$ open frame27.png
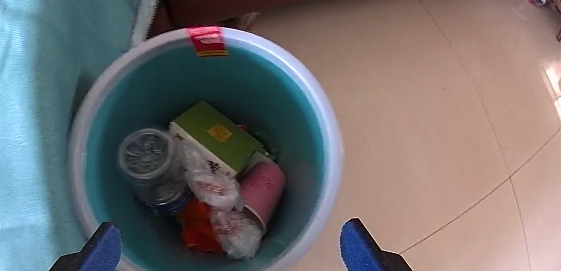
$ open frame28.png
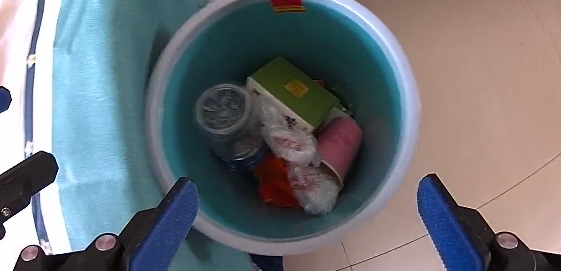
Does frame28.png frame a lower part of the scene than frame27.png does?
yes
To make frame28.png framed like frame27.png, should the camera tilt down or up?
up
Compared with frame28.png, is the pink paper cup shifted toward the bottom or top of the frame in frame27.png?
bottom
